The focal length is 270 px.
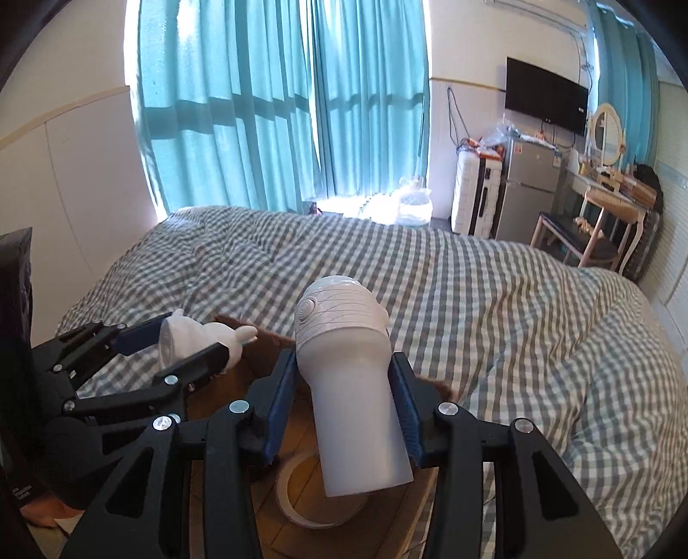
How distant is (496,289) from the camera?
1.128ft

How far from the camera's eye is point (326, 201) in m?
2.28

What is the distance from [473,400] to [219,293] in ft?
1.30

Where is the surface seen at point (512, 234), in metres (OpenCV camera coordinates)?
(1.201, -0.390, 1.596)

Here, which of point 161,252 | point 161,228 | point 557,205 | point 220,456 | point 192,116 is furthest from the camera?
point 557,205

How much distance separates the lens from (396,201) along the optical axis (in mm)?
1580

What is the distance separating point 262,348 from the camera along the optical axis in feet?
0.75

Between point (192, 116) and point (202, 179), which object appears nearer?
point (192, 116)

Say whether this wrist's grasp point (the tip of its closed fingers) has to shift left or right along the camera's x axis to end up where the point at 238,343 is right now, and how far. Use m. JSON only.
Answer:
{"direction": "left", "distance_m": 0.075}

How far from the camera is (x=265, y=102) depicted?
125.2cm

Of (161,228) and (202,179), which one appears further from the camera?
(202,179)

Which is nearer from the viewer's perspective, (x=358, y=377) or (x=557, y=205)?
(x=358, y=377)

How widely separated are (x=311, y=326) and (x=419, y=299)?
0.29 m

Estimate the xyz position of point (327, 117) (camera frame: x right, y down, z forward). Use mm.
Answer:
(-145, -1440, 1892)

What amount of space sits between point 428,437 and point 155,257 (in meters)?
0.56

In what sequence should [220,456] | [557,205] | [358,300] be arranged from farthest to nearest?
[557,205]
[358,300]
[220,456]

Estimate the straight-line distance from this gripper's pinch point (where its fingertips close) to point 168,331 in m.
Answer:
0.12

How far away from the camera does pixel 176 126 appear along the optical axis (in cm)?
80.0

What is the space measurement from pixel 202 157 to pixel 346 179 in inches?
57.99

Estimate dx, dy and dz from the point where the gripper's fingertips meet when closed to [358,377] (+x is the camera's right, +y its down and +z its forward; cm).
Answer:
(0.4, -0.4, -3.4)

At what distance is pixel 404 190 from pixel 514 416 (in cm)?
156.0

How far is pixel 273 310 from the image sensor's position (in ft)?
1.23

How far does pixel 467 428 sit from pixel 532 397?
0.25 meters

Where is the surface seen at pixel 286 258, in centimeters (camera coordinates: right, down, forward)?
(-10.3, -5.4, 46.1)

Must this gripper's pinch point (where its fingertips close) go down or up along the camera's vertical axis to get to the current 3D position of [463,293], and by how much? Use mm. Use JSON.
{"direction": "up", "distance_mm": 29}

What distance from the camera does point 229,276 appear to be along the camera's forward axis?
449 mm

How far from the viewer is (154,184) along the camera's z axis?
0.74 metres
